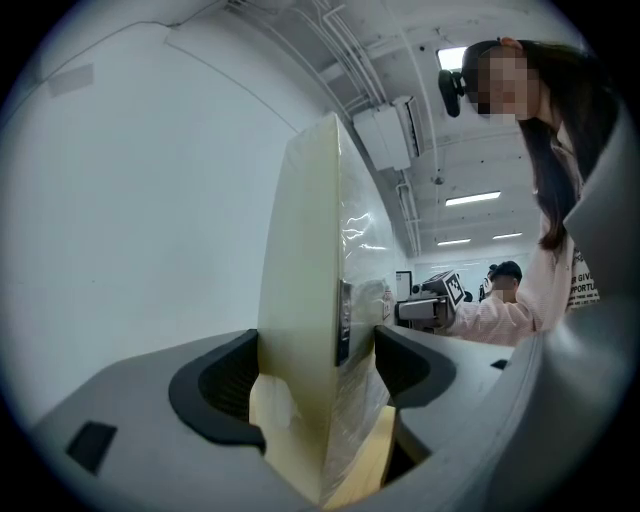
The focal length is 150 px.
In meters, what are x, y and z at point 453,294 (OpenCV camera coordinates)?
(0.252, 0.075, 0.226)

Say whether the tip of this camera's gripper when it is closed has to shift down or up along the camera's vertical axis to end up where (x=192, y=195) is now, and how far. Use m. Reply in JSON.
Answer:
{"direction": "up", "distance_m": 0.265}

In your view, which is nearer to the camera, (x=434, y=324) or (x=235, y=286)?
(x=434, y=324)

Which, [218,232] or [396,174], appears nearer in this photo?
[218,232]

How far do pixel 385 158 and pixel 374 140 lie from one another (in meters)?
0.338

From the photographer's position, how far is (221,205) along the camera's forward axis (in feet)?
1.668

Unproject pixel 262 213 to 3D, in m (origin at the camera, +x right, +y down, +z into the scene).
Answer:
(-0.267, -0.194, 0.662)

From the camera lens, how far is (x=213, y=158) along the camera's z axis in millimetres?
473

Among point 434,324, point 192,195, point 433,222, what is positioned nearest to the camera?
point 434,324

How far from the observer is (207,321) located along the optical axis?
431mm

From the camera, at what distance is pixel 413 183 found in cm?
325.8

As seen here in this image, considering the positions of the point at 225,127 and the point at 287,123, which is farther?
the point at 287,123

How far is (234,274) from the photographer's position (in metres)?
0.539

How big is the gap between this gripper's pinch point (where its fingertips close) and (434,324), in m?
0.247

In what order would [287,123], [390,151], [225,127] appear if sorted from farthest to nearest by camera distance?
[390,151]
[287,123]
[225,127]

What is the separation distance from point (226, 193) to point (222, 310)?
455 mm

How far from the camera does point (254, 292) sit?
0.600m

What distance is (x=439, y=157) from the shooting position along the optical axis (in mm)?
2301

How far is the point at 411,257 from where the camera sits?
19.612 ft

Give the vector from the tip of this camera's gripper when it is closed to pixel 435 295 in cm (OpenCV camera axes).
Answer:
(21.5, 2.5, 13.5)

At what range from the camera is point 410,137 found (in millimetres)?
1453

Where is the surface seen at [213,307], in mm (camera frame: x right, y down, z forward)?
(-379, 187, 456)

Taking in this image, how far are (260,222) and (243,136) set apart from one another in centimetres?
44.8

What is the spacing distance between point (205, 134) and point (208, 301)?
0.667 metres

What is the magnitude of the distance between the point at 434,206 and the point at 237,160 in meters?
5.174

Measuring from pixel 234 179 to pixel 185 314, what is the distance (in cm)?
55.0

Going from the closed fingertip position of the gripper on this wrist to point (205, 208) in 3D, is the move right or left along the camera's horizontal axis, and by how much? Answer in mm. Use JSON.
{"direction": "left", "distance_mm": 425}
